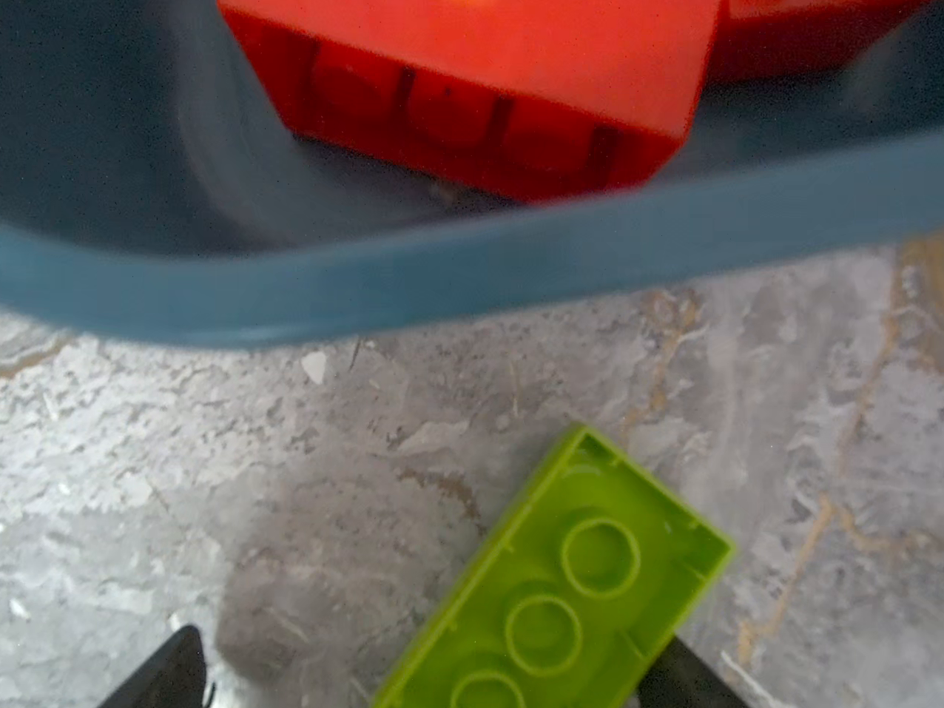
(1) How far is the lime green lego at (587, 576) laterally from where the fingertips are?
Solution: right: 0.03 meters
